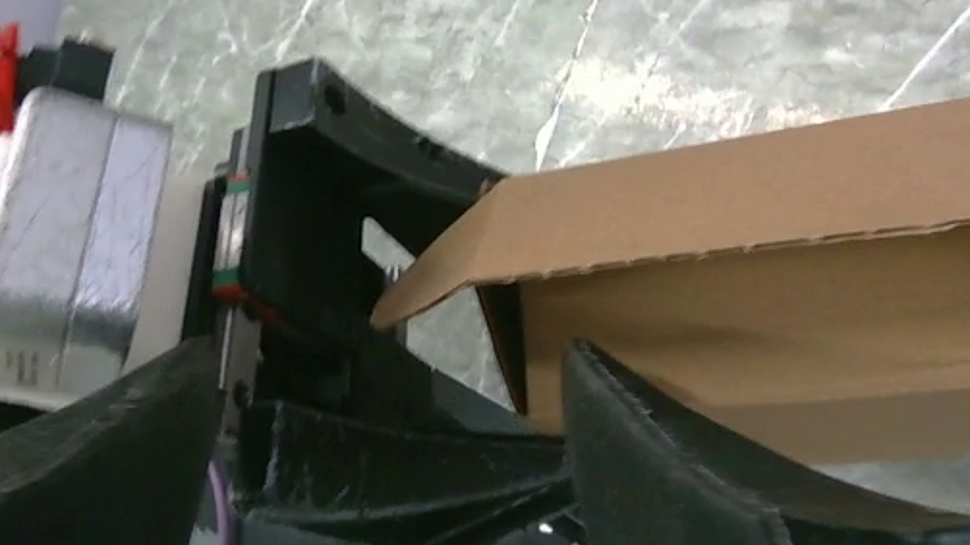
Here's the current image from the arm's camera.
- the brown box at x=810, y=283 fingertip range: 8.3 cm
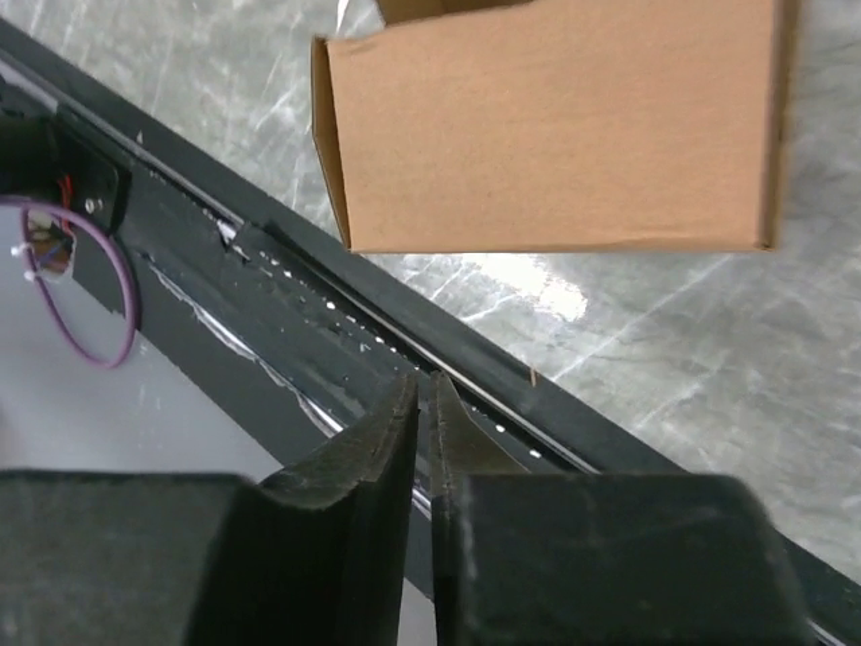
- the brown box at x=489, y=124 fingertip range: 7.1 cm
